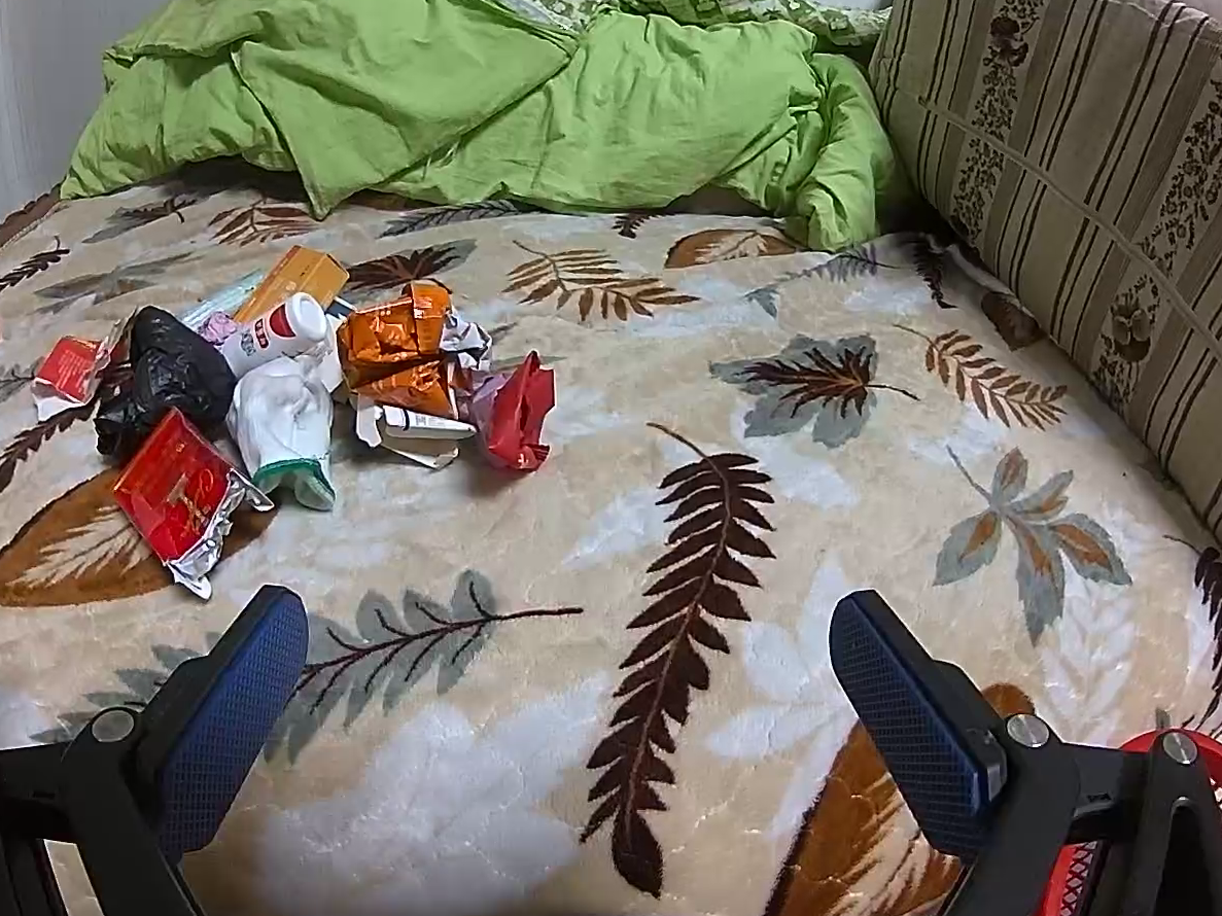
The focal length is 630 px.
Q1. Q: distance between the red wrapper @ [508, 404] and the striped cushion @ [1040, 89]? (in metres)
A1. approx. 0.576 metres

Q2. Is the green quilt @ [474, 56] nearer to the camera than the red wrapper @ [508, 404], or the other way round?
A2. the red wrapper

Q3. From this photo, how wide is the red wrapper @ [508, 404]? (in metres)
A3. approx. 0.038 metres

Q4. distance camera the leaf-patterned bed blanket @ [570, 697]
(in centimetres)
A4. approx. 21.4 centimetres

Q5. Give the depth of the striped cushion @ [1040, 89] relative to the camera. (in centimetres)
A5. approx. 41.7 centimetres

